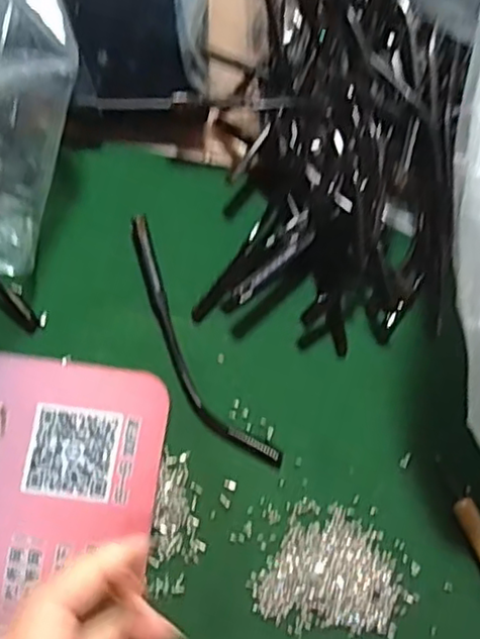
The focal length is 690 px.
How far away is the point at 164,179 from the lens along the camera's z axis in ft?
1.138

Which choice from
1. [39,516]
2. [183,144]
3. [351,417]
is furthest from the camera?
[183,144]

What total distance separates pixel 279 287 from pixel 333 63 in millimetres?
107

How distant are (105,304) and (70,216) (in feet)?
0.160

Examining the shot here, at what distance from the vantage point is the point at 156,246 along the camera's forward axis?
0.333 m

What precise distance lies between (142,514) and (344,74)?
220mm

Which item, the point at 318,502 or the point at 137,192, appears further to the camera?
the point at 137,192

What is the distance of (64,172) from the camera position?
1.122ft

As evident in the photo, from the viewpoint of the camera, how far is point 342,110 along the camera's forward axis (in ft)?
1.082

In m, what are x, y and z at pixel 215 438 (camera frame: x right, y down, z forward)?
(-0.011, 0.054, 0.308)

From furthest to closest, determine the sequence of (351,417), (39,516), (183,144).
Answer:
(183,144) > (351,417) > (39,516)

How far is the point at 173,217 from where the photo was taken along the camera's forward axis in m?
0.339

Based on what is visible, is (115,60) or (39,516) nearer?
(39,516)

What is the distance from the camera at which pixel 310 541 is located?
29.8 centimetres

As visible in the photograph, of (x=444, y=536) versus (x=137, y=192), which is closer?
(x=444, y=536)

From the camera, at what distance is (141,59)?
1.093 feet

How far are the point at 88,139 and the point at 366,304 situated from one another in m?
0.160

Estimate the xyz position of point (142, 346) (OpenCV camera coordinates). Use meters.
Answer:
(-0.045, 0.013, 0.317)

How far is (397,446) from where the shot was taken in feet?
1.031

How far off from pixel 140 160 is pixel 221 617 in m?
0.220

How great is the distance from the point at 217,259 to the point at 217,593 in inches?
6.04

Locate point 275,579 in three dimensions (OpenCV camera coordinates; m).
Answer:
(0.015, 0.113, 0.292)

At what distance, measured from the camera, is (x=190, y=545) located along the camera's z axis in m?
0.293
